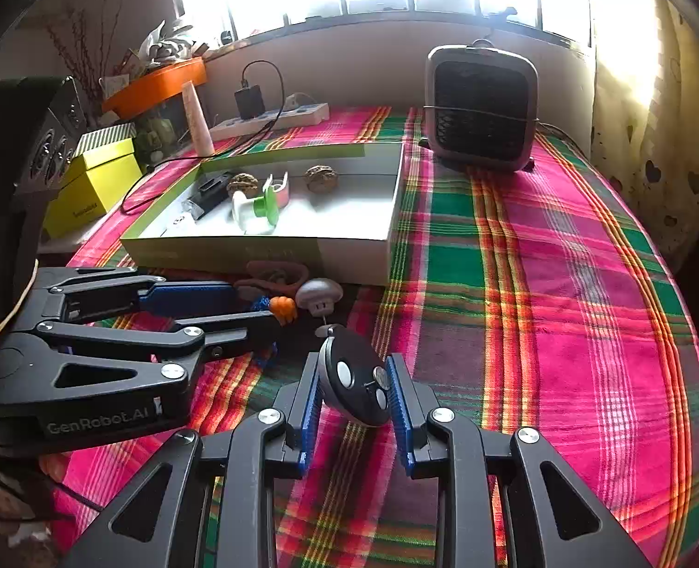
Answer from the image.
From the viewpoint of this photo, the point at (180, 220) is 226 millimetres away.
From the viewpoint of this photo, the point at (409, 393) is 88 millimetres away.
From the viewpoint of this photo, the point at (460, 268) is 171 millimetres away.
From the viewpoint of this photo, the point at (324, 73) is 500 millimetres away.
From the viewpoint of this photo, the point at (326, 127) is 415 millimetres away.
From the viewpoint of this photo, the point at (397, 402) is 85 millimetres away.
